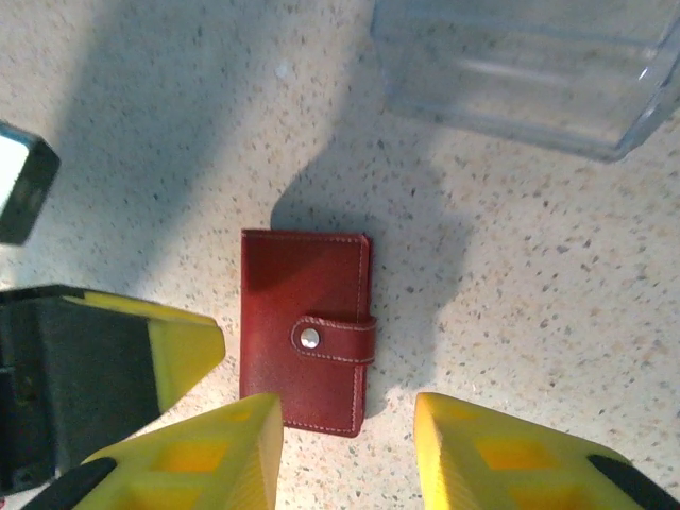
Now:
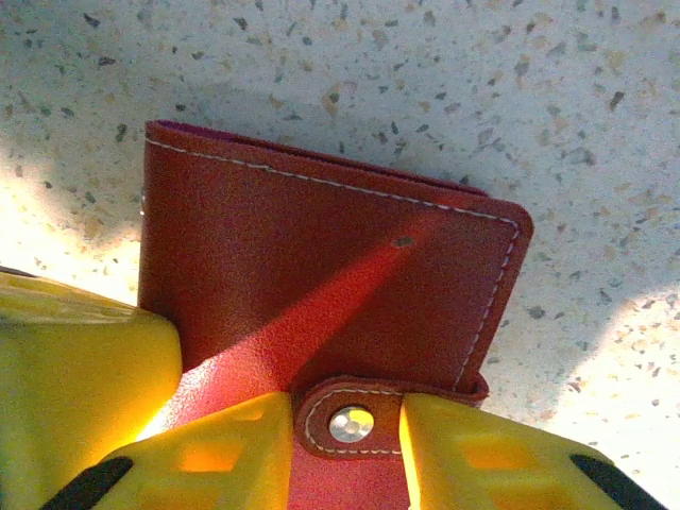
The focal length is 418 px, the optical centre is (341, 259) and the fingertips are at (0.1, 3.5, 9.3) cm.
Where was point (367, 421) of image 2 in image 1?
[315, 337]
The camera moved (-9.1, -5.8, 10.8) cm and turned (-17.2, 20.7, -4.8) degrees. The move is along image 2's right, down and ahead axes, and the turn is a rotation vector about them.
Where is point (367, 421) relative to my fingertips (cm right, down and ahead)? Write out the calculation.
In image 1: (315, 337)
Lens distortion: small
With the camera's turn undone = (315, 337) rotated by (17.2, -20.7, 4.8) degrees = (151, 201)
Parallax in y = 201 - 421 = -220 px
Pixels from centre = 201 - 259 = -58 px
Depth = (focal length * move down - pixels from centre * move ahead) / parallax = (418 * (-5.8) - (-58) * 10.8) / (-220) = (-2424.4 - (-626.4)) / (-220) = -1798 / (-220) = 8.2 cm
Right of the camera = (x - centre x) * depth / focal length = (367 - 341) * 8.2 / 418 = 0.5 cm
Down from the camera = (y - centre y) * depth / focal length = (421 - 259) * 8.2 / 418 = 3.2 cm
From the fingertips = (right, down, depth) - fingertips = (0.5, 3.2, 8.2) - (0.1, 3.5, 9.3) = (0.4, -0.3, -1.1) cm
Between the fingers? yes
